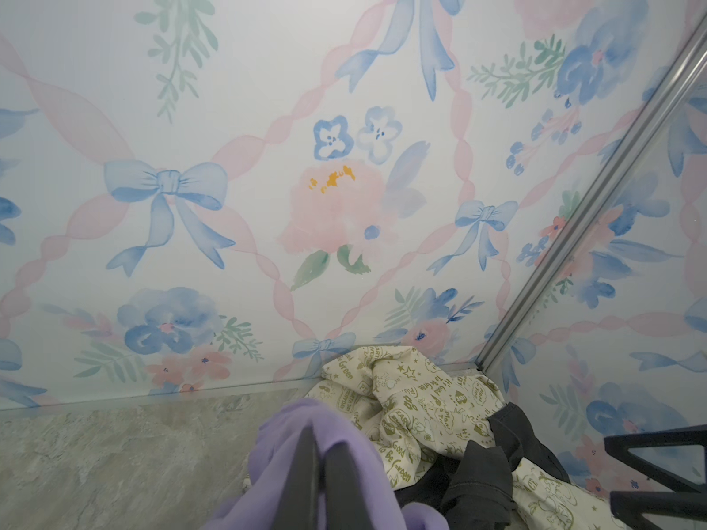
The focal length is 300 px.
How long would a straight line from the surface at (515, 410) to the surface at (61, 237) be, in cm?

approx 85.7 cm

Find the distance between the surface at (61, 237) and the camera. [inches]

Its depth is about 13.3 in.

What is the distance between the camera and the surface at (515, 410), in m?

The camera is 0.676 m from the surface at (515, 410).

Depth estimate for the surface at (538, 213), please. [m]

Close to 0.674 m.

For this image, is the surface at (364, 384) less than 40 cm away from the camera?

no

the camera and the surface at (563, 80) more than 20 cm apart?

yes

